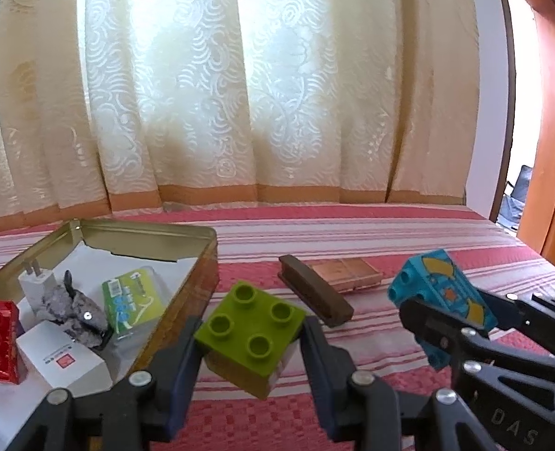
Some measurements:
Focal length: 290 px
Between the white box at pixel <65, 360> and pixel <339, 170>, the one more in the foreground is the white box at pixel <65, 360>.
The photo places pixel <270, 112> at a depth of 16.8 inches.
From the lens, the flat copper-coloured case at pixel <346, 274> is about 10.9 inches away.
The distance between the lens and the green card at pixel <131, 302> is 7.5 inches.
Of the dark brown bar at pixel <316, 290> and the green brick at pixel <250, 330>, the one farther from the camera is the dark brown bar.
